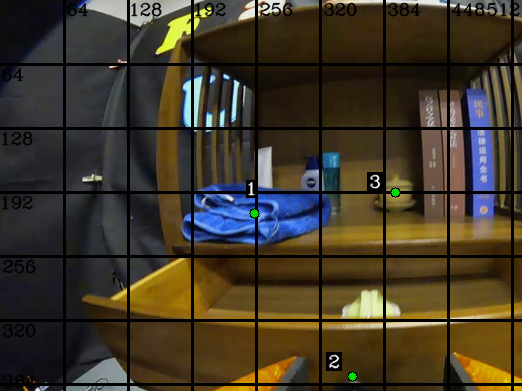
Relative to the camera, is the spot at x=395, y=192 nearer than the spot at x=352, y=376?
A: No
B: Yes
A: No
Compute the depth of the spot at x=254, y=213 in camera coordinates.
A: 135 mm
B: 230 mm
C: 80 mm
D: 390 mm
D: 390 mm
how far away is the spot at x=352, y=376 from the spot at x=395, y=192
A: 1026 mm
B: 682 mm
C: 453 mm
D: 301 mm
C: 453 mm
